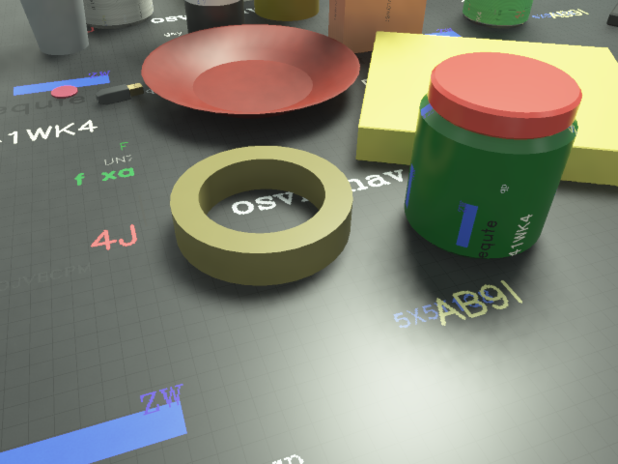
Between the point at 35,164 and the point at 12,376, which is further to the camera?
the point at 35,164

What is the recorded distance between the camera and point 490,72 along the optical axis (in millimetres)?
304

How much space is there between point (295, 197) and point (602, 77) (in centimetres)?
28.4

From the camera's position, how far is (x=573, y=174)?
15.38 inches

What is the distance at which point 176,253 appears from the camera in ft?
1.08

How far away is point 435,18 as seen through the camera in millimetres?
647

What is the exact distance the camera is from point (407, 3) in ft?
1.81

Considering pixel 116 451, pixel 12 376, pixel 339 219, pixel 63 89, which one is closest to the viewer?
pixel 116 451

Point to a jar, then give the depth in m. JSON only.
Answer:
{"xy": [490, 152], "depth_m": 0.280}

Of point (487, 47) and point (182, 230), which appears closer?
point (182, 230)

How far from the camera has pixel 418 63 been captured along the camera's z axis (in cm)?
47.9

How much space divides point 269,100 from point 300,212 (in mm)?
152

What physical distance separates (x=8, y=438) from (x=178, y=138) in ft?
0.82

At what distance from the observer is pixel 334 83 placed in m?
0.48

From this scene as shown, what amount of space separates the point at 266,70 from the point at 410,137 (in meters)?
0.19

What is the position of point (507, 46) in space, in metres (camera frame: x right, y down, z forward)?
(0.180, -0.168, 0.511)

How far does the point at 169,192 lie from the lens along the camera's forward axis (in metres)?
0.38

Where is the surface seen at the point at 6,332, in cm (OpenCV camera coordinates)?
(-15.3, 5.0, 28.3)
